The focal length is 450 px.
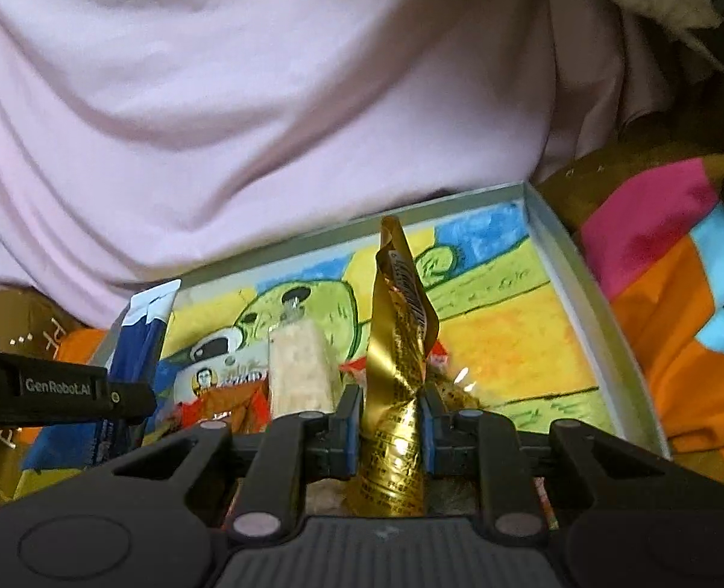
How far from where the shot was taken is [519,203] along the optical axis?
306mm

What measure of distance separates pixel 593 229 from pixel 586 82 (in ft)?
0.599

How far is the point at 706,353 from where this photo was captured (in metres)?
0.147

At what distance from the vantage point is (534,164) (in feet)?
1.052

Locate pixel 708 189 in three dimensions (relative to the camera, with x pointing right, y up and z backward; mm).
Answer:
(148, 45, -146)

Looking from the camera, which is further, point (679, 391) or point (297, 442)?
point (679, 391)

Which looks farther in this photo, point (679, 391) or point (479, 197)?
point (479, 197)

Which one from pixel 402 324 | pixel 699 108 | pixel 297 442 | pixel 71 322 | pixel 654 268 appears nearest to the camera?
pixel 297 442

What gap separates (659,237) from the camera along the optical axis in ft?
0.563

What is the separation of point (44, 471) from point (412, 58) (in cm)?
42.4

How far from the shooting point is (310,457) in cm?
9.3

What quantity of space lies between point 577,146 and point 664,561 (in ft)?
1.121

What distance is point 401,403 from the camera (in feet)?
0.399

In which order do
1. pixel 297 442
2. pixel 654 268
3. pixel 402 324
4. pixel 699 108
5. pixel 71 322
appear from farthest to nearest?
pixel 71 322, pixel 699 108, pixel 654 268, pixel 402 324, pixel 297 442

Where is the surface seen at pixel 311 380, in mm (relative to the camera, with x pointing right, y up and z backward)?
(-23, -40, -203)

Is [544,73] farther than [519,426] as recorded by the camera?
Yes

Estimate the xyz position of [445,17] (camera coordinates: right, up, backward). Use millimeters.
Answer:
(68, 236, -326)

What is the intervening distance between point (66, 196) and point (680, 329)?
0.473m

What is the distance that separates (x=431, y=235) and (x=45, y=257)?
37.1cm

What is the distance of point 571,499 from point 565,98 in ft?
1.149

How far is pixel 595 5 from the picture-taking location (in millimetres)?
282

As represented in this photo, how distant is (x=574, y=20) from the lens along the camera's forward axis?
0.301 metres

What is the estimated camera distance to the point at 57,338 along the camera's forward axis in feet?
1.164
